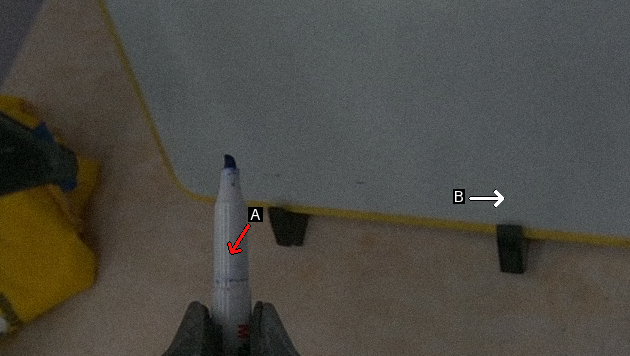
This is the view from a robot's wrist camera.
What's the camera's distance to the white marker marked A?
13.3 centimeters

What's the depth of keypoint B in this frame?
32.2 centimeters

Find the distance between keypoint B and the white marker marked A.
22.5 centimeters

